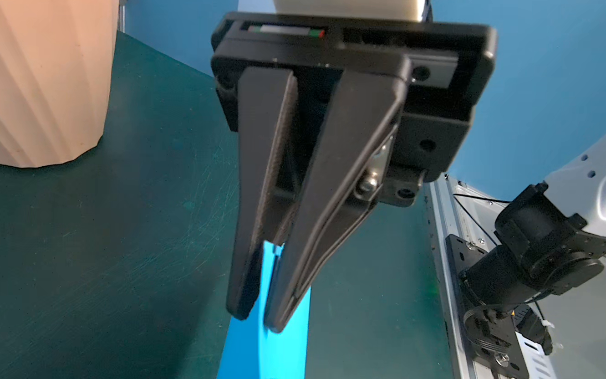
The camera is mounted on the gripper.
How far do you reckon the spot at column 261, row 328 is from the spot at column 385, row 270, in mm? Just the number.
307
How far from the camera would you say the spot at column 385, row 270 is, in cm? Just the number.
38.2
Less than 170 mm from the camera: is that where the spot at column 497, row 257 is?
No
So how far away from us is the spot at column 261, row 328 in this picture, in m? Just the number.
0.099
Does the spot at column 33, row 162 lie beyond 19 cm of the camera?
Yes
